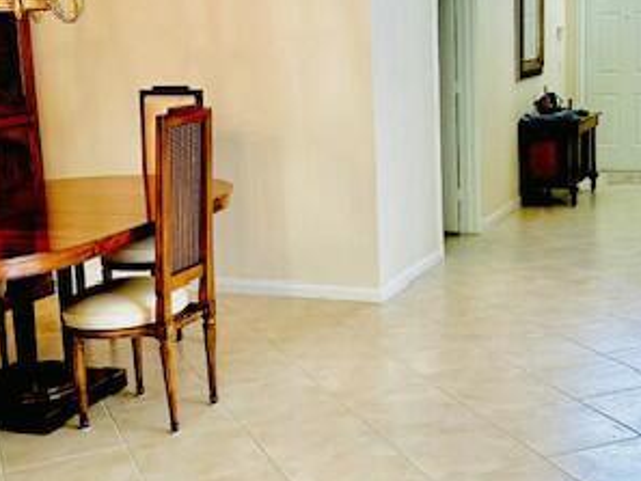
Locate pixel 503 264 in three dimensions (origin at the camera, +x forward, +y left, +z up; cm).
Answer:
(587, -107, -14)

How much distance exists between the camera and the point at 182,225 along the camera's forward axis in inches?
143

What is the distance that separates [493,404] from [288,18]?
2.35 m

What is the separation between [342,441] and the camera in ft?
11.3

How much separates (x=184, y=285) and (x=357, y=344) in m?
1.09

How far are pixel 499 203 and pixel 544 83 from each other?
1759mm

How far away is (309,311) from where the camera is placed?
16.7 ft

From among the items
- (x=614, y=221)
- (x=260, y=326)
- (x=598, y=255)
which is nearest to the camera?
(x=260, y=326)

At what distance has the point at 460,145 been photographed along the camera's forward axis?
264 inches

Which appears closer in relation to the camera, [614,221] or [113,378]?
[113,378]

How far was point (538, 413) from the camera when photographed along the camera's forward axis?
3.58m

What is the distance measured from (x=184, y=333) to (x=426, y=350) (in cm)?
113

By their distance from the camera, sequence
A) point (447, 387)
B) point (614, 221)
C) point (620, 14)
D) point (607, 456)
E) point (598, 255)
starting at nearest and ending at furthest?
point (607, 456), point (447, 387), point (598, 255), point (614, 221), point (620, 14)

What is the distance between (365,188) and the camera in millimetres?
5102

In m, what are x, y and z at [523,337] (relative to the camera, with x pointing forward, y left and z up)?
(4.46, -0.90, -0.43)

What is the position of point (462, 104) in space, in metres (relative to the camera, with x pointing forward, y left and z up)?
(6.63, -0.94, 0.90)

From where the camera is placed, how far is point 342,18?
4977 mm

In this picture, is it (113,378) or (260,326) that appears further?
(260,326)

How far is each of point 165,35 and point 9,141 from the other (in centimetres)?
101

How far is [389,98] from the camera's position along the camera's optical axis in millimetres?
5184

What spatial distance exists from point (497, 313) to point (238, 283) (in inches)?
56.6

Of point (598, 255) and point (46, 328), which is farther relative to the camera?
point (598, 255)

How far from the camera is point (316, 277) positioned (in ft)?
17.4
